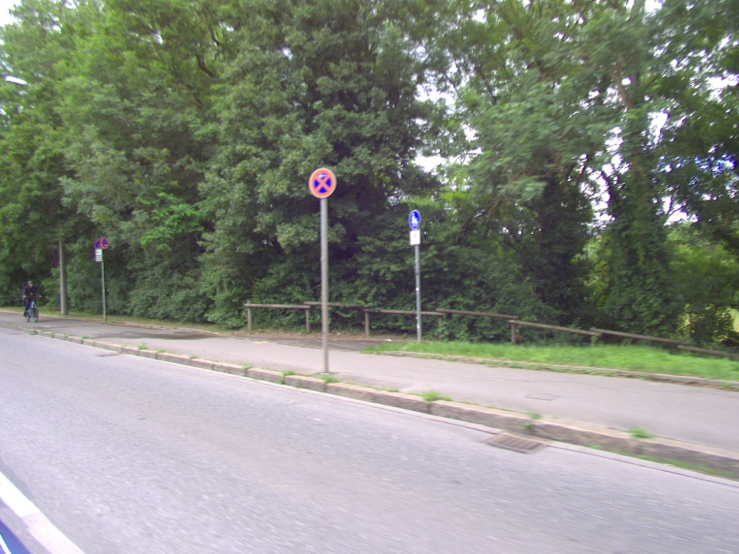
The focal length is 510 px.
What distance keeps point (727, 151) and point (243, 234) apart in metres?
19.9

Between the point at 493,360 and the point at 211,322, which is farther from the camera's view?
the point at 211,322

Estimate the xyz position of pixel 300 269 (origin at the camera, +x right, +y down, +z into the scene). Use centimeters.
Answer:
(-194, -19, 1442)

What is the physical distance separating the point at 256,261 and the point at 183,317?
12.1 feet

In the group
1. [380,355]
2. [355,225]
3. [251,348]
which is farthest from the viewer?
[355,225]

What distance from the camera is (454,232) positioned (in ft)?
44.7

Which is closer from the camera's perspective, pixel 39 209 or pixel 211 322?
pixel 211 322

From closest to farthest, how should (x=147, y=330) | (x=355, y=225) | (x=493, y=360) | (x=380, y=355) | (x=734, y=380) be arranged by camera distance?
(x=734, y=380) → (x=493, y=360) → (x=380, y=355) → (x=355, y=225) → (x=147, y=330)

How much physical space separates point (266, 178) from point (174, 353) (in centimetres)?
459

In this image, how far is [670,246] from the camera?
12.9 m

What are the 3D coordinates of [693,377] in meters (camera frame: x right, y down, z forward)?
(3.98, 1.20, 6.03)

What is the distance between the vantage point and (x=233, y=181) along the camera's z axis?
47.0 feet

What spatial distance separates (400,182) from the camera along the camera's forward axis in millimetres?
13921

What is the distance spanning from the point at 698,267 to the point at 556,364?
12.4 metres

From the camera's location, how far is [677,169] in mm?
17122

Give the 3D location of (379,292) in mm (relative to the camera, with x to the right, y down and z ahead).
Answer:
(280, 438, 14273)

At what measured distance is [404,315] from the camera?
1383 centimetres

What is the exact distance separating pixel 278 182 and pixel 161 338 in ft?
20.1

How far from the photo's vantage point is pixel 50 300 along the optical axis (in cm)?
3197

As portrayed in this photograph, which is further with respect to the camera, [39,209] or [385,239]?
[39,209]

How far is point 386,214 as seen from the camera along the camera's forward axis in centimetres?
1409

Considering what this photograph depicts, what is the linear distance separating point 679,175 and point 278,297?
13.6m

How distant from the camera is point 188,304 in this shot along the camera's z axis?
16793 mm
